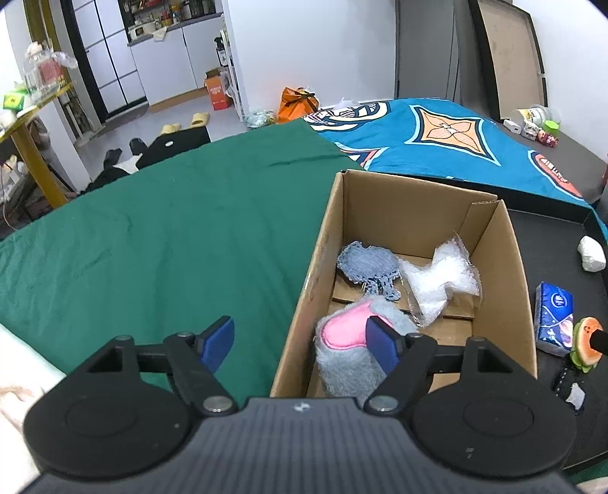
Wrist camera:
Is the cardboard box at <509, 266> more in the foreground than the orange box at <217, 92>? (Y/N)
Y
